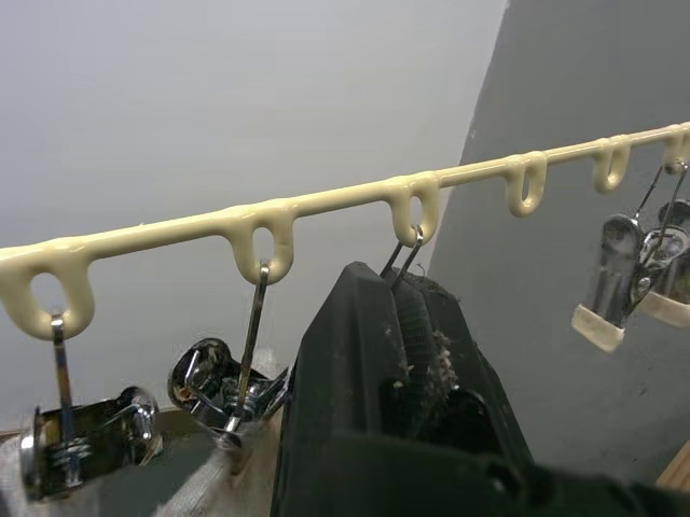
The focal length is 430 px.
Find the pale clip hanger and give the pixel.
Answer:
[323, 200]

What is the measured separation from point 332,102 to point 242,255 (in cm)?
56.2

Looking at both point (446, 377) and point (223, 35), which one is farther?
point (223, 35)

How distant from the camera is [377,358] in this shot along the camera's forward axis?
65 millimetres

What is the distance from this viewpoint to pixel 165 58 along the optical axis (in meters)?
0.500

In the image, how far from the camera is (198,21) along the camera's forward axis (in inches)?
19.23

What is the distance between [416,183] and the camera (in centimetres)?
10.6

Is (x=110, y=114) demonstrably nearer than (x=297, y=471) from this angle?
No

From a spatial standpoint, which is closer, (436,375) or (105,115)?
(436,375)

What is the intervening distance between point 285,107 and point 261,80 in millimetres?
47

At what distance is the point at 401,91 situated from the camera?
64.9 cm

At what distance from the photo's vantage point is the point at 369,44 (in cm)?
59.1

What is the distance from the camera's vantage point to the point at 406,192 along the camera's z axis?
105 mm

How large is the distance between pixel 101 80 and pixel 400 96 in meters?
0.403

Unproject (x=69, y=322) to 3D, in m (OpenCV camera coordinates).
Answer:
(-0.059, 0.013, 0.090)

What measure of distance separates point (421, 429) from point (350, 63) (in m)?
0.610

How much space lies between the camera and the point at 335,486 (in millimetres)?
46

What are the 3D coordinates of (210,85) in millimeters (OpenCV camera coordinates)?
(-172, -220, 538)
